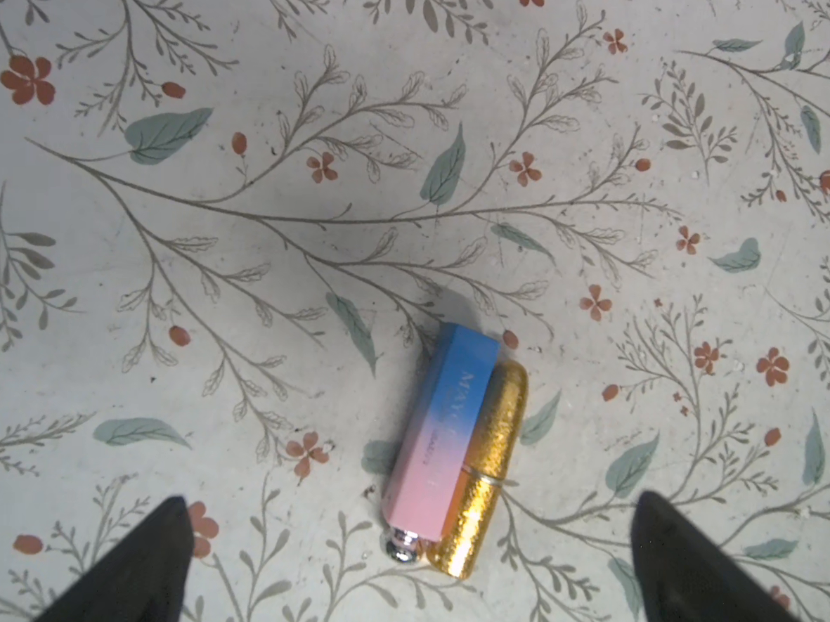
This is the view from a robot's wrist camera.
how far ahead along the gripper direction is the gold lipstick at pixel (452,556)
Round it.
4 centimeters
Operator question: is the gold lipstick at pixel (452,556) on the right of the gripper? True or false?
true
